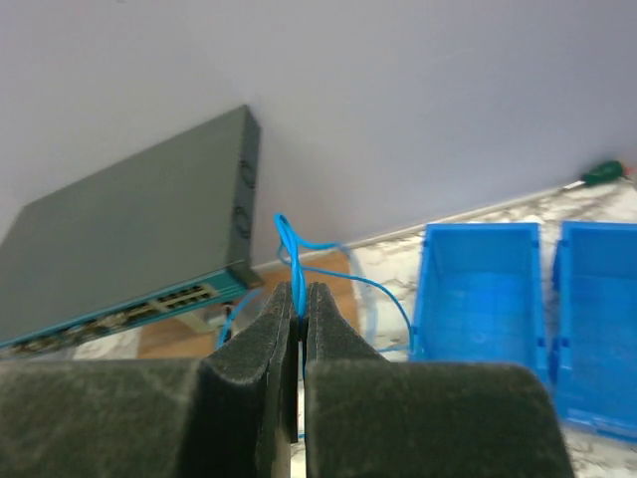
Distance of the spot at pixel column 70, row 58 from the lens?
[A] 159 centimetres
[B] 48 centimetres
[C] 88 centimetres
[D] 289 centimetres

B

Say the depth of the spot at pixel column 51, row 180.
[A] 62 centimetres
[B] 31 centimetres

A

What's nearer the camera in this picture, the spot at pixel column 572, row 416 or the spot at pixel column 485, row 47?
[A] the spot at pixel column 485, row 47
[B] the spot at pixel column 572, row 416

B

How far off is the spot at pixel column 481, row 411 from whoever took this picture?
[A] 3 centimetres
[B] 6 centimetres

A

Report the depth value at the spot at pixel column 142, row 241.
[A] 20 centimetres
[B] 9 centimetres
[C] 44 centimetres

C

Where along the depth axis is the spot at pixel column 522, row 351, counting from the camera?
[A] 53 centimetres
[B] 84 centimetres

A

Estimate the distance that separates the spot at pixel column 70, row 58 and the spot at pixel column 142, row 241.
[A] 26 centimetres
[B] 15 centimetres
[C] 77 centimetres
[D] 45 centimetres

A

